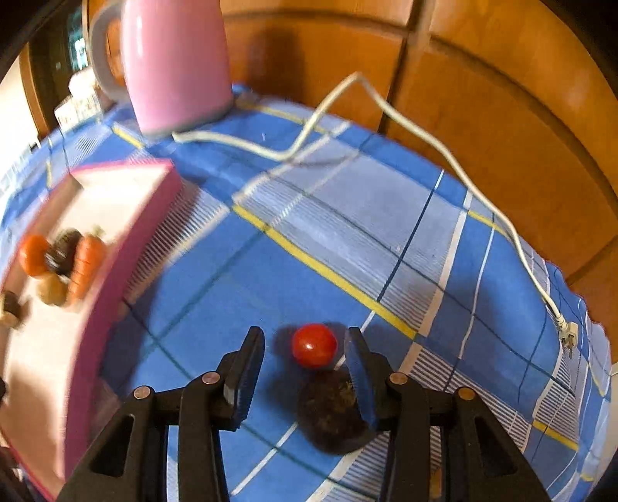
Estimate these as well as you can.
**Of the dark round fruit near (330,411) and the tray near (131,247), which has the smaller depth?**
dark round fruit

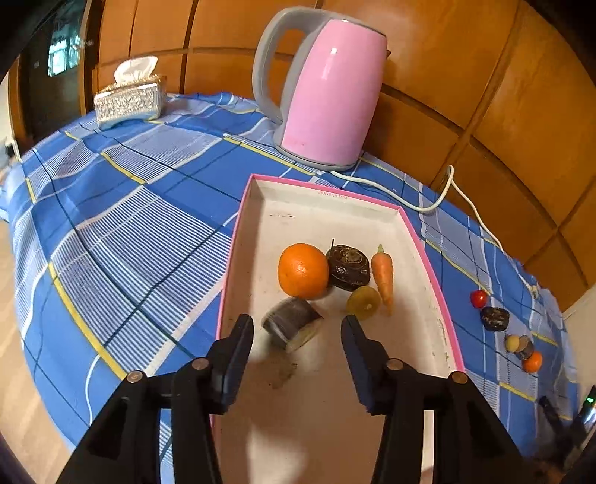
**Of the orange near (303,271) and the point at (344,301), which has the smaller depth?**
orange near (303,271)

